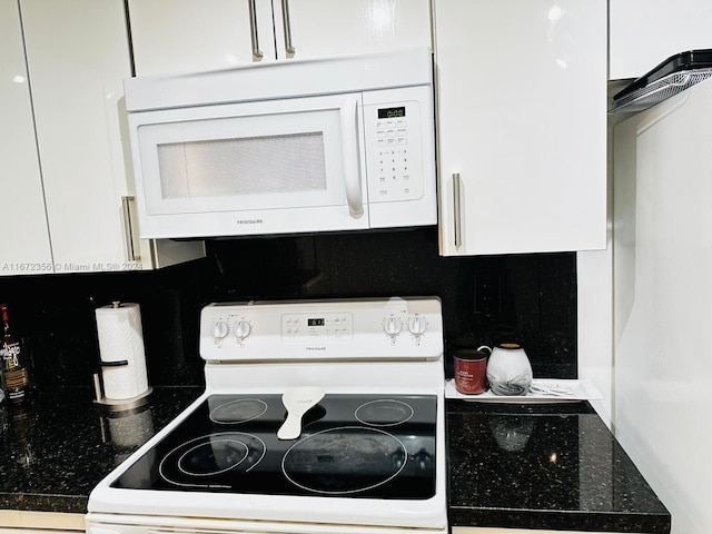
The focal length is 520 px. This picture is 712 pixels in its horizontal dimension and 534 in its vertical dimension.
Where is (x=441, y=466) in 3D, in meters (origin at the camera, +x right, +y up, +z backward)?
(0.18, -0.42, -1.09)

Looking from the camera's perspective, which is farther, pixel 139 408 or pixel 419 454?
pixel 139 408

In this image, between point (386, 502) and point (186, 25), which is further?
point (186, 25)

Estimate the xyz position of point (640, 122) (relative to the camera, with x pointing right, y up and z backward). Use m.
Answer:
(0.67, 0.34, -1.23)

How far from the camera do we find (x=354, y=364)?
150cm

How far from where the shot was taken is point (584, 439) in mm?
1226

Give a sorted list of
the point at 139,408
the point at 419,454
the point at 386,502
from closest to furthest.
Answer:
the point at 386,502 → the point at 419,454 → the point at 139,408

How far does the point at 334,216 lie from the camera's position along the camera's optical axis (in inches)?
48.0

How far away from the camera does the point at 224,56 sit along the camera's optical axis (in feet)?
4.13

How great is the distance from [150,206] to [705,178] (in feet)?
3.87

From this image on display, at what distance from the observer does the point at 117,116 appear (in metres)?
1.34

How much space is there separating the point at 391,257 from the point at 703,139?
33.9 inches

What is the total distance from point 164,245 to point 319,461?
72 cm

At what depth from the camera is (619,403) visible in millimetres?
1470

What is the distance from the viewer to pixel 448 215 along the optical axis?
1.24 meters

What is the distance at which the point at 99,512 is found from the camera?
1.06m

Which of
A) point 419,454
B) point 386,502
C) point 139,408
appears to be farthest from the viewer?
point 139,408

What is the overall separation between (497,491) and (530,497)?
6cm

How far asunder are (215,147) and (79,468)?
2.66ft

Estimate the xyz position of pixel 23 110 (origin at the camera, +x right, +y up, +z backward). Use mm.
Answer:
(-867, 408, -1359)

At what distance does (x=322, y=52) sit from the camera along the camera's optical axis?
1229 mm

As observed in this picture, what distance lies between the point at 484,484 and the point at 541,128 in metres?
0.78
